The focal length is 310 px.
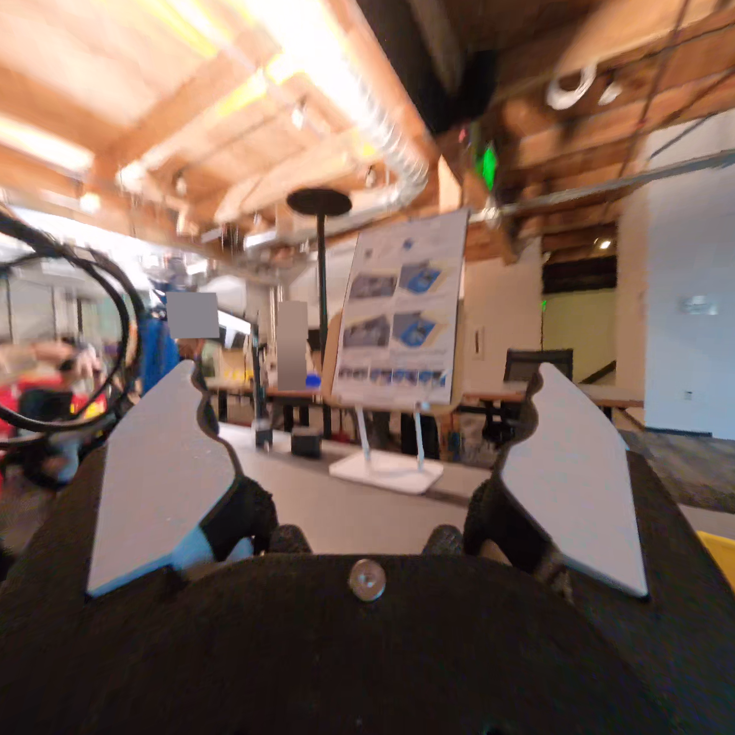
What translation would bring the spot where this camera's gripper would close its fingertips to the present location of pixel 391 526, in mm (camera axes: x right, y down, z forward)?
(36, 251, 326)

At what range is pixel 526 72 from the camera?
2.49 meters

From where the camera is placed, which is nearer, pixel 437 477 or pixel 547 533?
pixel 547 533

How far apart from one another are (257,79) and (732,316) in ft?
16.53

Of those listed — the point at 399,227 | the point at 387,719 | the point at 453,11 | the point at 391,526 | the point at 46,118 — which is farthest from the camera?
the point at 46,118

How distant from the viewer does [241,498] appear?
71 millimetres

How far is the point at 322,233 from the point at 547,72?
2.32m

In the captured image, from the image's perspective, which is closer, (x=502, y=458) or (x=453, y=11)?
(x=502, y=458)

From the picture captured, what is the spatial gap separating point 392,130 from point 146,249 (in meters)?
4.11

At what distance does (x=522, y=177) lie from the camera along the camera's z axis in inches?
172.64

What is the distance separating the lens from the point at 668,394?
3.59m

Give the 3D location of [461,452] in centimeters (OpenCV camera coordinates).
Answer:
(86.2, 78.5, 284.0)

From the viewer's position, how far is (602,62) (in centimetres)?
264.6

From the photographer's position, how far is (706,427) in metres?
3.43

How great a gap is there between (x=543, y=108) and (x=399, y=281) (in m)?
3.89

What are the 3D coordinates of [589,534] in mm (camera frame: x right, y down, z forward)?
(44, 33, 60)

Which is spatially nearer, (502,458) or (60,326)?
(502,458)

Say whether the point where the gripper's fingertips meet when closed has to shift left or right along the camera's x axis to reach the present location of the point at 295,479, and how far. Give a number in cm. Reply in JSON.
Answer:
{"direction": "left", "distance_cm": 15.1}

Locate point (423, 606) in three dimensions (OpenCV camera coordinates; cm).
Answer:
(0.9, 3.6, 4.7)

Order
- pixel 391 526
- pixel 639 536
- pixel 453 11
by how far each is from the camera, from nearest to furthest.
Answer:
pixel 639 536 → pixel 391 526 → pixel 453 11

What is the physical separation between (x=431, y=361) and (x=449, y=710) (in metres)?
0.60

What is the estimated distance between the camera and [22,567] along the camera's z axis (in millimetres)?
54

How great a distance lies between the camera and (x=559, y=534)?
6.0 cm

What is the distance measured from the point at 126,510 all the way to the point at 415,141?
399.0 cm

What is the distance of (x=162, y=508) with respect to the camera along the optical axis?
0.06 meters

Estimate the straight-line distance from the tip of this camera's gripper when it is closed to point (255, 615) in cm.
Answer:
11.0

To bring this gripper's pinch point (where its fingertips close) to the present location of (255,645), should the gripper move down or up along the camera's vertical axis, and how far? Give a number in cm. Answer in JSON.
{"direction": "down", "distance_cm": 4.7}
